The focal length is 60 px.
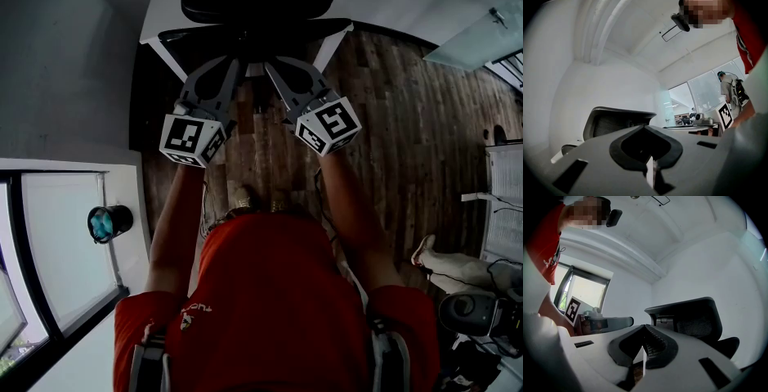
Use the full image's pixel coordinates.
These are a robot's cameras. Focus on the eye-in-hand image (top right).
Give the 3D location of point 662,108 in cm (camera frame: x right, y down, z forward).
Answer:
(62.1, 36.8, 207.1)

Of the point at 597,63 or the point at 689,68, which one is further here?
the point at 689,68

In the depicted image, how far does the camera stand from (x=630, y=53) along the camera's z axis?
1.943 m

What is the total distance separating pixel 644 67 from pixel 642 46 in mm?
803

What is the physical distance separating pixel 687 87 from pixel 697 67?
992mm

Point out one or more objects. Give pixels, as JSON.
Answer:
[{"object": "backrest", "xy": [616, 121]}]

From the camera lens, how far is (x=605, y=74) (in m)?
1.127

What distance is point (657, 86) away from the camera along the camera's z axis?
2287 mm

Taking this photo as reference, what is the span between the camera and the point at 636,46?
1746 millimetres

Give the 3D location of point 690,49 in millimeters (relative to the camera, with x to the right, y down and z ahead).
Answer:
(2045, -2150, 1873)

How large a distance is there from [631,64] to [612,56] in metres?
0.627

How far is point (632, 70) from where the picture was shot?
1.704 meters

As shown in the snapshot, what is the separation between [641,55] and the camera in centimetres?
216.7

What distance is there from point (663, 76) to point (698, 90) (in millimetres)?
1695

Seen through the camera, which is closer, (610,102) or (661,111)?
(610,102)

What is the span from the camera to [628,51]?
6.256 feet

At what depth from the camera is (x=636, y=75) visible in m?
1.755

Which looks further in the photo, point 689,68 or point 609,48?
point 689,68
